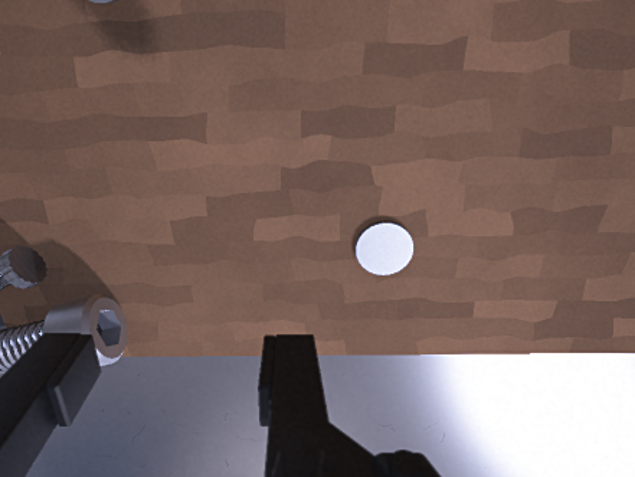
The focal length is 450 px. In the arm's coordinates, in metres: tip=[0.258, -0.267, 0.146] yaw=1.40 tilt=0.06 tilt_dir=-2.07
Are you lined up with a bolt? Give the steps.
Bolt: at (13, 270)
Spot straight below the gripper: (236, 235)
Gap right in the picture ~ -0.070 m
Gap up in the picture ~ -0.009 m
Picture right, in the arm's axes = (cos(yaw), sin(yaw)) = (cos(1.40), sin(1.40)) = (0.170, 0.985)
Picture up, in the arm's axes = (-sin(yaw), cos(yaw)) = (-0.985, 0.170)
Move = gap right * picture right + gap up * picture up = -0.070 * (0.170, 0.985) + (-0.009) * (-0.985, 0.170) = (-0.003, -0.070) m
Goal = tip + move = (0.258, -0.267) + (-0.003, -0.070) = (0.255, -0.337) m
Length of the move = sqrt((-0.003)**2 + (-0.070)**2) = 0.070 m
Lined up (within 0.02 m)? 0.070 >= 0.02, so no
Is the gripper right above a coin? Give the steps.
Coin: at (383, 248)
Spot straight below the gripper: (236, 235)
Gap right in the picture ~ 0.050 m
Gap up in the picture ~ -0.003 m
Picture right, in the arm's axes = (cos(yaw), sin(yaw)) = (cos(1.40), sin(1.40)) = (0.170, 0.985)
Picture up, in the arm's axes = (-sin(yaw), cos(yaw)) = (-0.985, 0.170)
Move = gap right * picture right + gap up * picture up = 0.050 * (0.170, 0.985) + (-0.003) * (-0.985, 0.170) = (0.011, 0.049) m
Goal = tip + move = (0.258, -0.267) + (0.011, 0.049) = (0.269, -0.218) m
Length of the move = sqrt(0.011**2 + 0.049**2) = 0.050 m
Lined up (within 0.02 m)? 0.050 >= 0.02, so no
